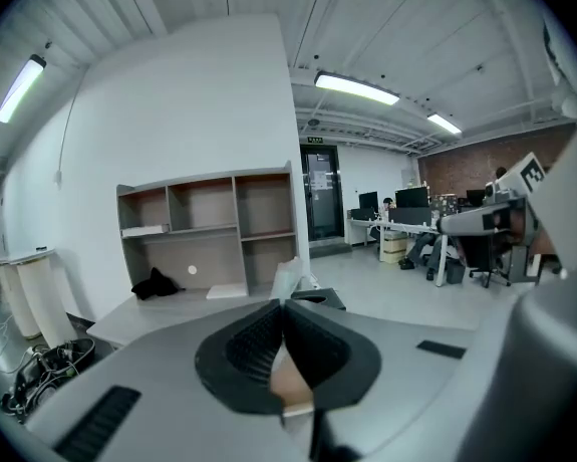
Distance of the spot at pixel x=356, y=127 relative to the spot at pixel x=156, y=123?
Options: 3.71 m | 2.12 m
3.71 m
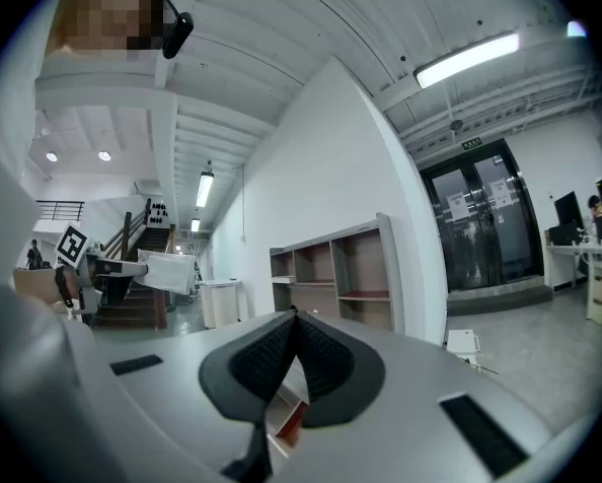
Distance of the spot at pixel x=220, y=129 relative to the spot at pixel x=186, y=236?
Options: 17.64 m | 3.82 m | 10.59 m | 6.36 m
3.82 m
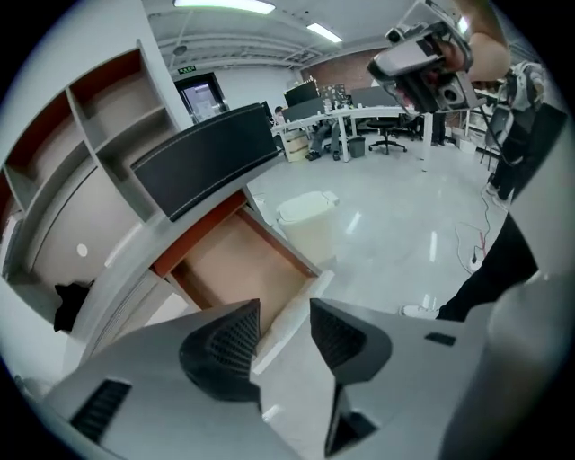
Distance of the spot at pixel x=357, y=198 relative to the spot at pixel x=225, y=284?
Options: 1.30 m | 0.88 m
1.30 m
